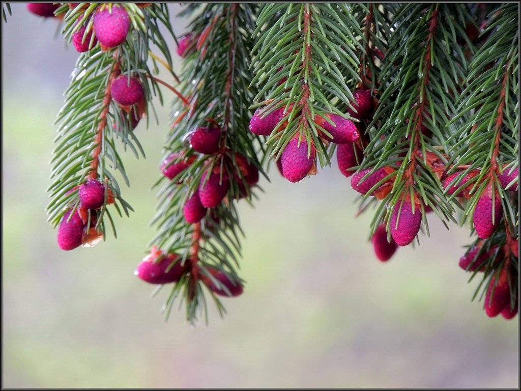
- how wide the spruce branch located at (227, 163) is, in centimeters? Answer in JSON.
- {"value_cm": 4.5}
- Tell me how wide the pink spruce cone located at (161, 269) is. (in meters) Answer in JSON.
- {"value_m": 0.012}
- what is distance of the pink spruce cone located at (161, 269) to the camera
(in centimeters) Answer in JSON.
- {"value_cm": 41.2}
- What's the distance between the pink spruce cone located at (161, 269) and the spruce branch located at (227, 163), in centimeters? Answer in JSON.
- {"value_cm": 6.7}
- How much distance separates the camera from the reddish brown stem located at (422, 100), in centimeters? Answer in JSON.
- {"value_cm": 33.8}
